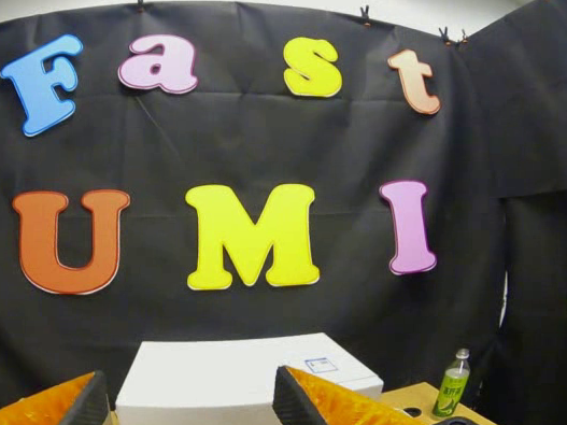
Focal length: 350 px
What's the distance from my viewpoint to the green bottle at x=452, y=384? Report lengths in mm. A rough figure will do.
574 mm or so.
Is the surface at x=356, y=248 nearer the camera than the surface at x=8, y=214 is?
No
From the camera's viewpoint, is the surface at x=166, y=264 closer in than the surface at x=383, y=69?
Yes
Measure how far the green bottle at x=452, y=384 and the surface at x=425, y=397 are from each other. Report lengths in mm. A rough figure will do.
Roughly 187 mm in a straight line.
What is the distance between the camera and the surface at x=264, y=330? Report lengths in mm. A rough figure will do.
817 mm or so.
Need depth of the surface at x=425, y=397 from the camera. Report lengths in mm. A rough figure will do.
Close to 711 mm.
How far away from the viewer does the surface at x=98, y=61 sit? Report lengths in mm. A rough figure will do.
Depth: 763 mm.
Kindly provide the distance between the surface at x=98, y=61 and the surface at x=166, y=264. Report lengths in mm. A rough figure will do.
Roughly 658 mm.
